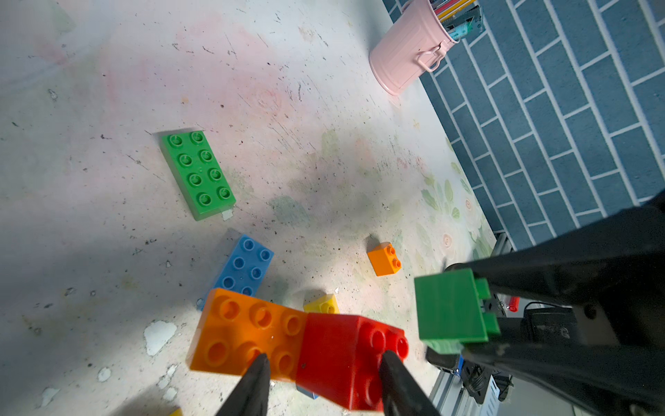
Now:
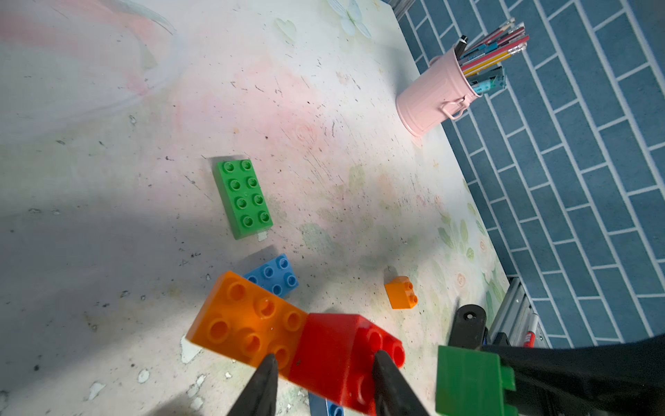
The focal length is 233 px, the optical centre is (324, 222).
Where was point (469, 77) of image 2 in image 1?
[444, 21]
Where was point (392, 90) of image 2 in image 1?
[365, 45]
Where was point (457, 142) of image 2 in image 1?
[438, 98]
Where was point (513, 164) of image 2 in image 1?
[496, 117]
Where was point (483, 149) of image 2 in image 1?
[465, 103]
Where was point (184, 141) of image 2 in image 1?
[121, 116]
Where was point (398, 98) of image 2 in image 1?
[371, 54]
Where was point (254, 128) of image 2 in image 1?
[206, 97]
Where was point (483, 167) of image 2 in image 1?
[466, 123]
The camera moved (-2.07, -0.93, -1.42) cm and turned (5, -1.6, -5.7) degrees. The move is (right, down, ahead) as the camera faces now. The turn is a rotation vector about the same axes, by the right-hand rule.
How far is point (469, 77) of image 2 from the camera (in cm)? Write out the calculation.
Match in image 1: (444, 21)
Lens distortion: small, but non-square pixels can throw off triangulation
Depth by eye ~ 40.6 cm
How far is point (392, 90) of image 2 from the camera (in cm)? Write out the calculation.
Match in image 1: (365, 45)
Lens distortion: small, but non-square pixels can throw off triangulation
Depth by eye ~ 46.4 cm
